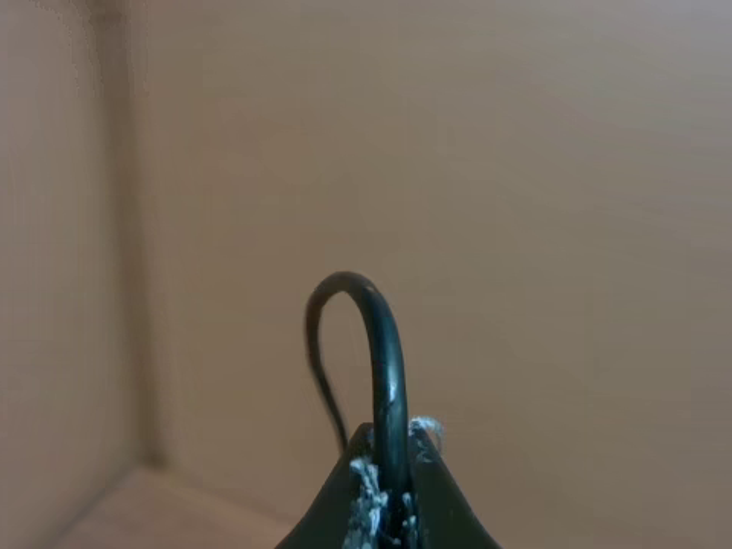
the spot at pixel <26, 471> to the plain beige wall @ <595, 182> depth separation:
225 millimeters.
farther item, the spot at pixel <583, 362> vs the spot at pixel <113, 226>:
The spot at pixel <113, 226>.
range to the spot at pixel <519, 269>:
481 millimeters.
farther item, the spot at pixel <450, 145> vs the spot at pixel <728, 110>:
The spot at pixel <450, 145>.
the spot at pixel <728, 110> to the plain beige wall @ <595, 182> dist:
111 millimeters.
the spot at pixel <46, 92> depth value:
576 millimeters.
